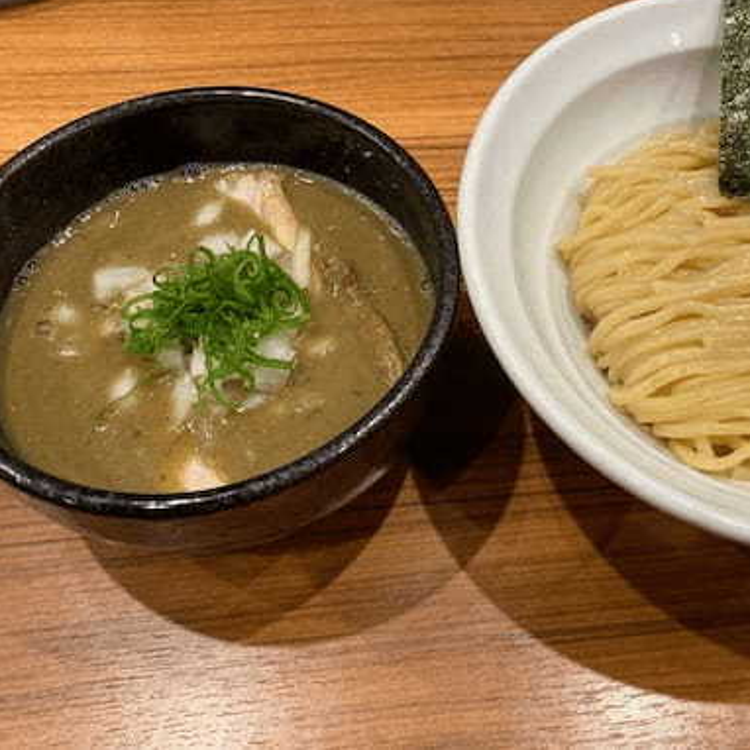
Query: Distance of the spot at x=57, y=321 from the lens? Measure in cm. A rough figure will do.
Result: 41 cm
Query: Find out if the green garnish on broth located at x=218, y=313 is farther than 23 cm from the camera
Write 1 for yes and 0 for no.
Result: 1
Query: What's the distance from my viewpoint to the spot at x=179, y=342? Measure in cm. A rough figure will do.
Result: 40 cm
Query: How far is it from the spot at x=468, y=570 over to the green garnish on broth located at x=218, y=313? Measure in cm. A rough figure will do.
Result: 10 cm
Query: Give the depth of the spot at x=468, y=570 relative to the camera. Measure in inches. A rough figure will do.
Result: 16 in
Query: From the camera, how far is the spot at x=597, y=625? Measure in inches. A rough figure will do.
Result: 16 in
